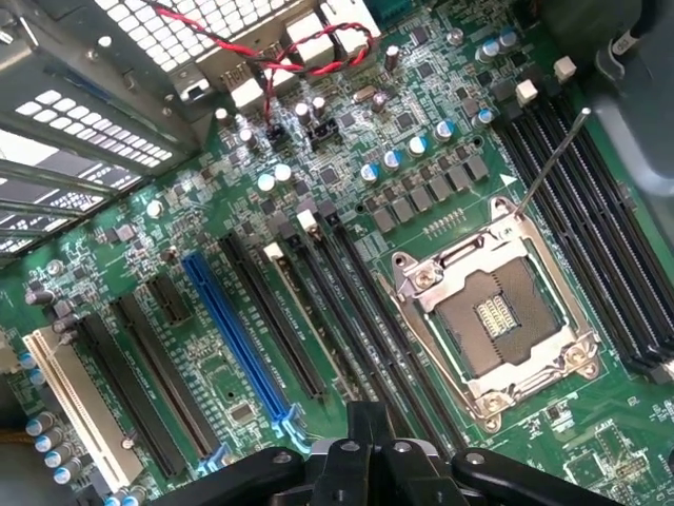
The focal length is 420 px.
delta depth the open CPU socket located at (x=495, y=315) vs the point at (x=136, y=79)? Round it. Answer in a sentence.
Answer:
Along the depth axis, the open CPU socket located at (x=495, y=315) lies beyond the point at (x=136, y=79) by 5 cm.
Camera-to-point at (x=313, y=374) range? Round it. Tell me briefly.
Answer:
The point at (x=313, y=374) sits 21 cm from the camera.
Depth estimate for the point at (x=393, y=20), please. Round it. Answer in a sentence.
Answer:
Judging by eye, the point at (x=393, y=20) is 20 cm from the camera.
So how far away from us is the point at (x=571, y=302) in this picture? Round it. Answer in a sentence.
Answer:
Seen from the camera, the point at (x=571, y=302) lies at a depth of 20 cm.
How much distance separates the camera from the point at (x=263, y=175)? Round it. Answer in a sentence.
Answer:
Measured from the camera, the point at (x=263, y=175) is 20 cm away.
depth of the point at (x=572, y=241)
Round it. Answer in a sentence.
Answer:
Along the camera's viewing axis, the point at (x=572, y=241) is 20 cm out.
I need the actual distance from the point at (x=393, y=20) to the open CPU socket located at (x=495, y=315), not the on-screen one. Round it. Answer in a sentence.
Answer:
distance from the point at (x=393, y=20) to the open CPU socket located at (x=495, y=315) is roughly 15 cm
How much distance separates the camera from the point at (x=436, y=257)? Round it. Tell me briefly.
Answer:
The point at (x=436, y=257) is at a depth of 20 cm.
